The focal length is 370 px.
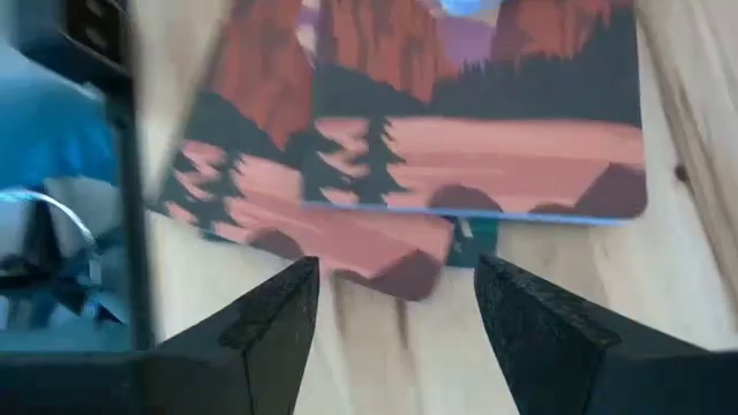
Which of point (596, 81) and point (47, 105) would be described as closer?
point (596, 81)

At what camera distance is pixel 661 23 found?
18.8 cm

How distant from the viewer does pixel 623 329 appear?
62 millimetres

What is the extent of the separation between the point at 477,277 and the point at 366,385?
12.0 centimetres

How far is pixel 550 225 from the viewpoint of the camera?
0.19 meters

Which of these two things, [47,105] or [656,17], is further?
[47,105]

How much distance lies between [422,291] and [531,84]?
120 mm

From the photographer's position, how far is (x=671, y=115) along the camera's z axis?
18.0 centimetres

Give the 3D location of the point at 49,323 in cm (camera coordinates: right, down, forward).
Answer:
(-18.2, 6.6, 21.1)

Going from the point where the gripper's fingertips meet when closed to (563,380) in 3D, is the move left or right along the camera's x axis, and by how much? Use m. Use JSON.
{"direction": "right", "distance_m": 0.025}

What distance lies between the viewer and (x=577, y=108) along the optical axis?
0.19 metres

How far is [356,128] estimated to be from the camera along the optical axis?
19.7 centimetres

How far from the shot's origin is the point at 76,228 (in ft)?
0.72

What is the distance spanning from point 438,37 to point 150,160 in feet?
0.60

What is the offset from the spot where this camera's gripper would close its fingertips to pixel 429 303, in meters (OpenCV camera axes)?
(0.022, 0.032, 0.089)

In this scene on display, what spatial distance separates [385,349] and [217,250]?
0.11 meters

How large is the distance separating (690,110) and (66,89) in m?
0.35

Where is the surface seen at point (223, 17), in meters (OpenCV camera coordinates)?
(-0.085, -0.111, 0.217)

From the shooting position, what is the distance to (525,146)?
18.8 centimetres

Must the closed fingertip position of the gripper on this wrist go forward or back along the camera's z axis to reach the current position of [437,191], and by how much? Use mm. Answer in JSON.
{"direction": "forward", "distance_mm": 78}

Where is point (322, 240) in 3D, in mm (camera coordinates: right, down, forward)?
(-24, 17, 196)

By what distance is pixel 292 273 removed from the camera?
89 millimetres

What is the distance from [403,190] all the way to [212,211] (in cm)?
10.3

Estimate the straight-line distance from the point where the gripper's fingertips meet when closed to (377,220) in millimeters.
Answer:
87
